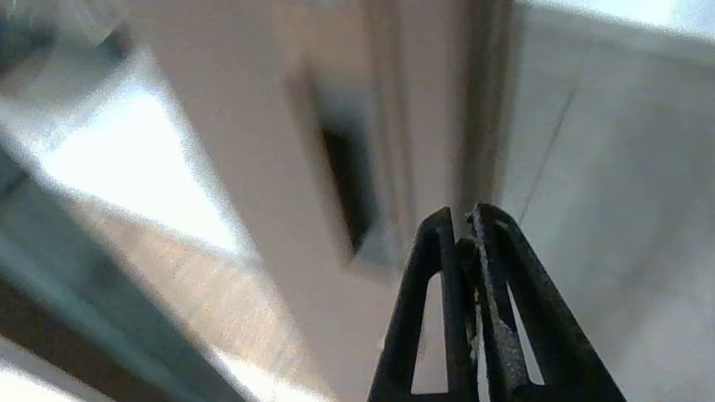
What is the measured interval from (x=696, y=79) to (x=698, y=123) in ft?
0.500

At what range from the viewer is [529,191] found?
1352 mm

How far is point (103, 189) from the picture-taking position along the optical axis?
1.610m

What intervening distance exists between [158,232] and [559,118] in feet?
3.595

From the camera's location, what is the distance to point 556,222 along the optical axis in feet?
4.218

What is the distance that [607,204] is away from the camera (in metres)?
1.277

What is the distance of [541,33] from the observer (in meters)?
1.642

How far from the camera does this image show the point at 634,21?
5.071ft

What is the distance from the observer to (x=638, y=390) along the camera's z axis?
1.027 m

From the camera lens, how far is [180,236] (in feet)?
4.849

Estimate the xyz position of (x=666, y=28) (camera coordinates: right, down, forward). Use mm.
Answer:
(876, -489, 1506)

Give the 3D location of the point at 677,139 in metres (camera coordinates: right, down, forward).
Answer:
(0.814, -0.158, 1.331)

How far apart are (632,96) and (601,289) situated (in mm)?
588

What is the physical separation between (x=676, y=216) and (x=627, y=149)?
0.221 metres

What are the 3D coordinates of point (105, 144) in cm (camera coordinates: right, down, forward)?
(-71.9, -15.8, 170.5)

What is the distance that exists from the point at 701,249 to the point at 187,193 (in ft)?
4.220

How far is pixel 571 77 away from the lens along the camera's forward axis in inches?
60.21

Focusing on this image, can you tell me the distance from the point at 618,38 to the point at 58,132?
1666 mm
